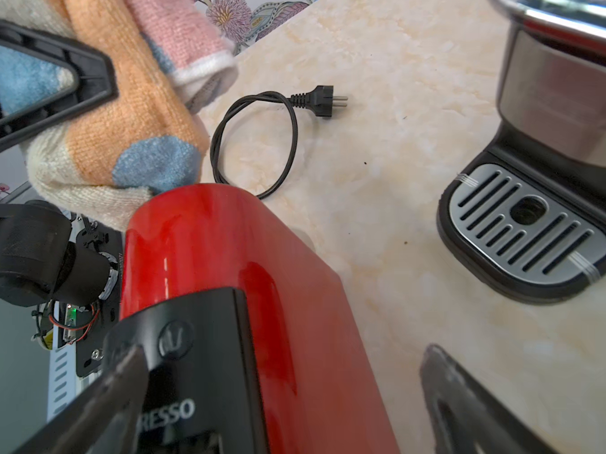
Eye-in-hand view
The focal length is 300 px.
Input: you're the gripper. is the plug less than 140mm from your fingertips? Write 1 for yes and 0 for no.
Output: 0
